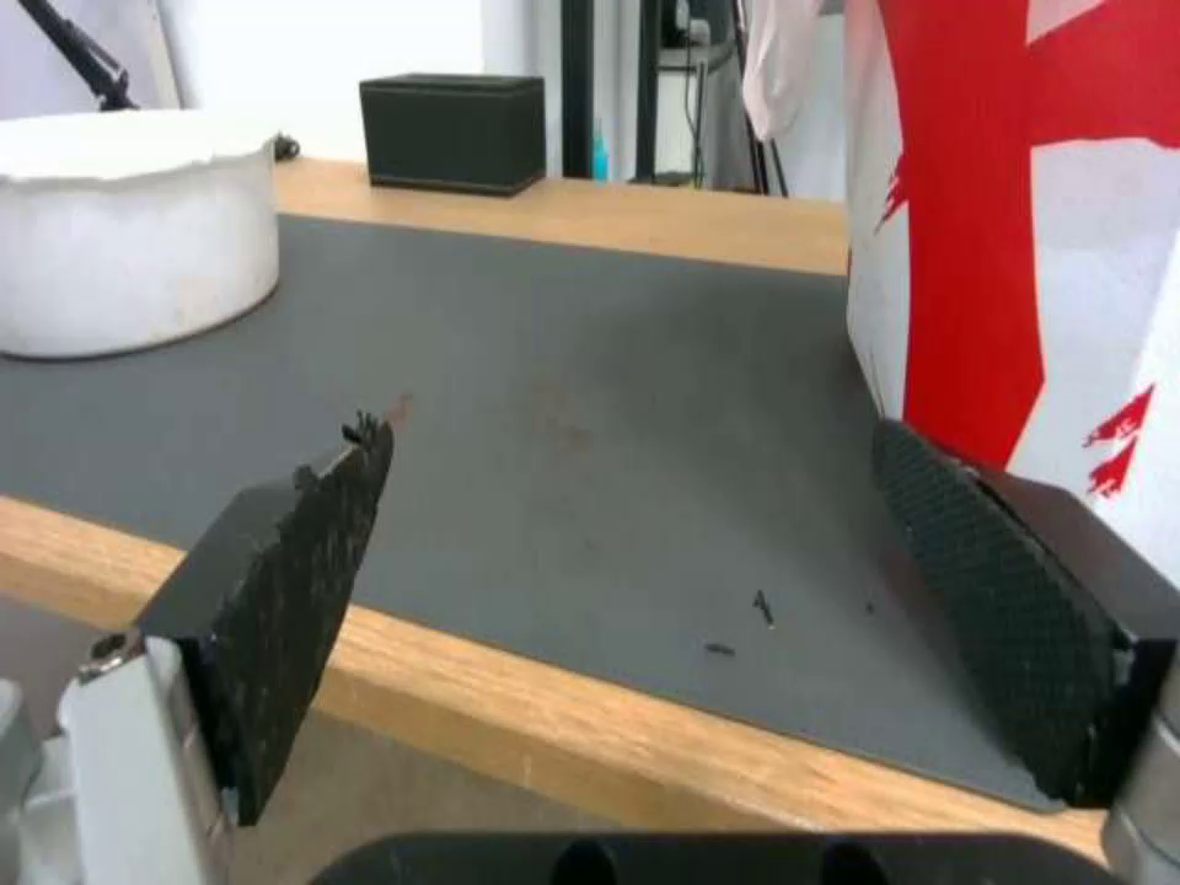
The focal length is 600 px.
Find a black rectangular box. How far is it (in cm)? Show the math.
Location: (440, 130)
Endpoints: (365, 132), (545, 136)
Size in pixels = sqrt((545 - 365)**2 + (136 - 132)**2) = 180 px
True size ~ 22.5 cm
Distance from the camera = focal length * true size / size in pixels = 600 * 22.5 / 180 = 75.0 cm
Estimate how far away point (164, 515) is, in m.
0.285
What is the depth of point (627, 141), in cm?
142.1
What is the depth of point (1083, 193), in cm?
14.8
